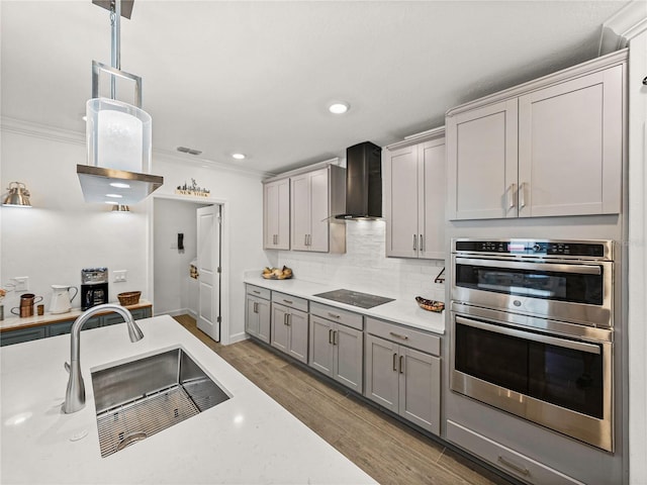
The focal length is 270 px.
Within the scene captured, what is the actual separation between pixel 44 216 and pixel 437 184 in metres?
3.63

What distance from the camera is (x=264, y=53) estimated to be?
148cm

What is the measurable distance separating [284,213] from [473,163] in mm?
2621

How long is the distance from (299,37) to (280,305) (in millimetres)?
2797

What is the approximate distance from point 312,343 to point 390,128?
2347 millimetres

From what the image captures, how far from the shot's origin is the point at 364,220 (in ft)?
10.8

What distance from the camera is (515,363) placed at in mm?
1631

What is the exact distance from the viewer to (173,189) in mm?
3297

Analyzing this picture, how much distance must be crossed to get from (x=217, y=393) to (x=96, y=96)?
129cm

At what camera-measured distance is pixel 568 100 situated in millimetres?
1446

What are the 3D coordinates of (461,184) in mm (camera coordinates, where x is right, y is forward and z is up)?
(944, 1837, 398)

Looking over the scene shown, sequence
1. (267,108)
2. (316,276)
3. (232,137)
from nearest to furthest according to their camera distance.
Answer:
(267,108)
(232,137)
(316,276)

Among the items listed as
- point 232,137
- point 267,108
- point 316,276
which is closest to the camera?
point 267,108

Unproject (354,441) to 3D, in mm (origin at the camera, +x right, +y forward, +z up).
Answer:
(239, 2078, -1538)

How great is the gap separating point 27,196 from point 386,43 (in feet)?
10.3

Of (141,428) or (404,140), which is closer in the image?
(141,428)

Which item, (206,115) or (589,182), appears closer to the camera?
(589,182)

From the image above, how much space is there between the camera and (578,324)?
4.65ft

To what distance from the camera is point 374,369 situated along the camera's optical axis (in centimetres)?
238

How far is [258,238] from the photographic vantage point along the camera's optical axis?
13.9 feet

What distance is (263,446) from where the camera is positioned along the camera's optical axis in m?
0.87

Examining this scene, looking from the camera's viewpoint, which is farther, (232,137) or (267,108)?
(232,137)

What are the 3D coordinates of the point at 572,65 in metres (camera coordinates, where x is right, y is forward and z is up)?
(1.47, 1.58, 1.04)
